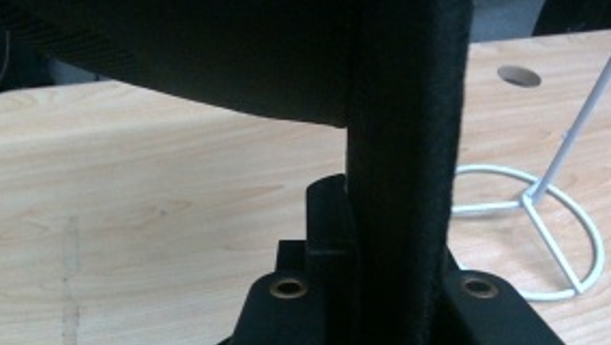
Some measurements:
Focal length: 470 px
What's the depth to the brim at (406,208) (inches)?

About 2.3 inches

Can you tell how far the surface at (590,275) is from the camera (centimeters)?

About 31.1 centimeters

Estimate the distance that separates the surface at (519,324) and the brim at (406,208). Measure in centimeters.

About 2.5 centimeters

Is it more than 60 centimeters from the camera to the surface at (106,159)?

No

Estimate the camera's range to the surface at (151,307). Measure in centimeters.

About 27.9 centimeters

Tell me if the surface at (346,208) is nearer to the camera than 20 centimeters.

Yes

